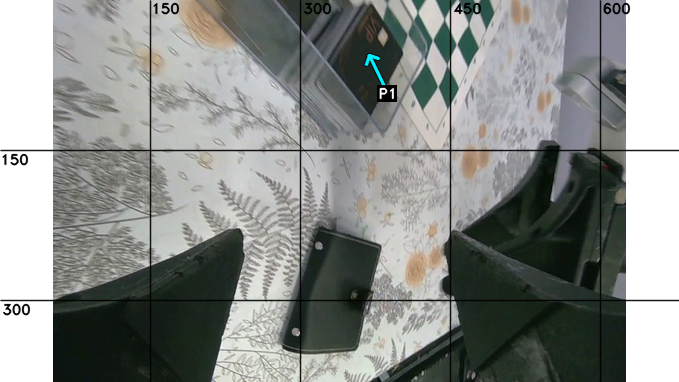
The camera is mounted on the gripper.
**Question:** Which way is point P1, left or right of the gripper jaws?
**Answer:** My answer: right.

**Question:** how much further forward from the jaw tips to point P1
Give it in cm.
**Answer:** Roughly 17.4 cm ahead of the tips.

